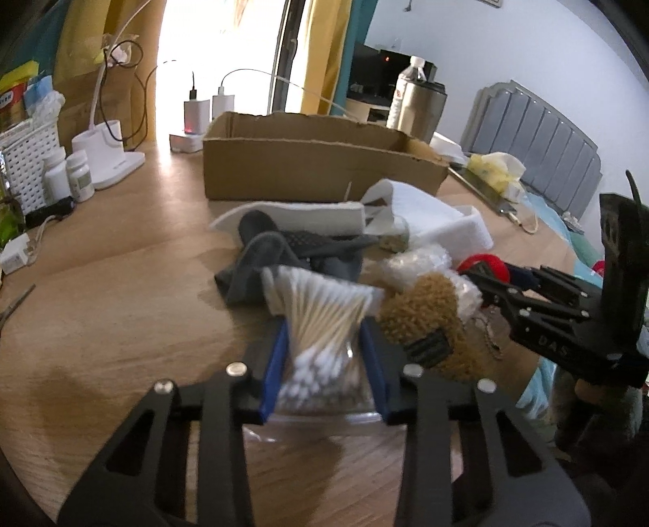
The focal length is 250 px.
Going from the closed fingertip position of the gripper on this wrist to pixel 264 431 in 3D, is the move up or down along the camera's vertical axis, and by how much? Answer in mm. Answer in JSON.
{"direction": "down", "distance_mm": 49}

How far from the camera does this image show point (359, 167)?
0.738 feet

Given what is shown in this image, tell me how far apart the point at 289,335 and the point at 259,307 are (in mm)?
51

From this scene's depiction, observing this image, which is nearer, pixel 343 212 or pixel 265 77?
pixel 343 212

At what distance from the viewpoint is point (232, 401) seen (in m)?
0.062

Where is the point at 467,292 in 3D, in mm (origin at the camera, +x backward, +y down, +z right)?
(-141, 20, 93)

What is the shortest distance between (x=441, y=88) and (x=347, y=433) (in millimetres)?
542

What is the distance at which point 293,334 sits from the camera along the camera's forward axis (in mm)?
112

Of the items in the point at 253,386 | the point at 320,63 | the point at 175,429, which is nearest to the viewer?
the point at 175,429

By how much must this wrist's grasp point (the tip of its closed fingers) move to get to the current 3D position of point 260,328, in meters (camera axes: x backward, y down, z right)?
(-0.014, 0.006, -0.038)

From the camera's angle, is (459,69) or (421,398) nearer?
(421,398)

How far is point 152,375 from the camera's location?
105mm

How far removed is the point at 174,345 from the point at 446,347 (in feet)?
0.493

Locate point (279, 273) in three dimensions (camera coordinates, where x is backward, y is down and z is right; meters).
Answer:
(-0.130, 0.006, -0.023)

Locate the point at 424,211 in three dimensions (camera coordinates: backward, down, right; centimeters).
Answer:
(-20.6, -4.5, 9.1)

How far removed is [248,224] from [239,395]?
0.341 ft

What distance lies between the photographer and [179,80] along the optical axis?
822 millimetres

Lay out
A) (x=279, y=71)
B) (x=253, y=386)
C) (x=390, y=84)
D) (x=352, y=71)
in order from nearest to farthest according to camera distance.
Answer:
(x=253, y=386) < (x=279, y=71) < (x=352, y=71) < (x=390, y=84)

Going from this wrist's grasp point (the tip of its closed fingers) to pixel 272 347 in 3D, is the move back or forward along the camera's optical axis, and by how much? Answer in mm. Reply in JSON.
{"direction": "back", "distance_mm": 40}

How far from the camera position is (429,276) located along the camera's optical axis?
0.138m

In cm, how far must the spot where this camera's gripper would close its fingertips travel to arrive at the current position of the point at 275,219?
7.0

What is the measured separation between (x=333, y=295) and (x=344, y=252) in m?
0.050

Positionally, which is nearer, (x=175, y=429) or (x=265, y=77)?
(x=175, y=429)

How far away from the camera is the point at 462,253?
194mm

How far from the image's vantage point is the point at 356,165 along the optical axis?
0.223 m

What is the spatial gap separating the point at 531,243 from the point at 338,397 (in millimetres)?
406

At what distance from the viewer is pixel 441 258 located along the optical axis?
16.1cm
